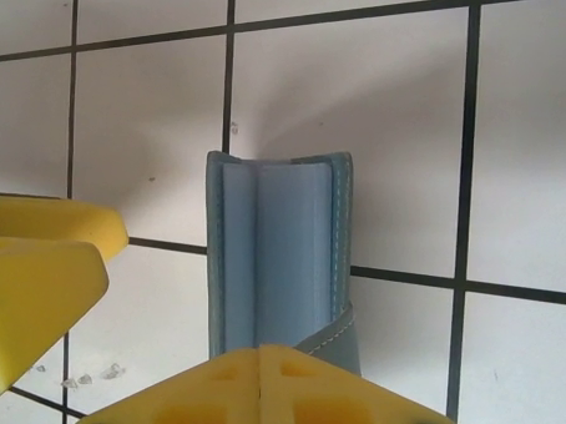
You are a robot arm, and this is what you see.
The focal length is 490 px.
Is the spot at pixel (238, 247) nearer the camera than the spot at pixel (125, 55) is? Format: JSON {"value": true}
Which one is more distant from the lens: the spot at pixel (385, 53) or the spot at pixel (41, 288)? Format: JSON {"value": "spot at pixel (385, 53)"}
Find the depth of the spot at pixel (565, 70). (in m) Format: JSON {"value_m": 0.163}
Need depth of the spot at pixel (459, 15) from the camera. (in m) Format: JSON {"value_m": 0.175}
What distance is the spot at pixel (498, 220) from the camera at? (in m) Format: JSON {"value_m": 0.174}
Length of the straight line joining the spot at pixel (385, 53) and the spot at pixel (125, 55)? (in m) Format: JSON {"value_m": 0.132}
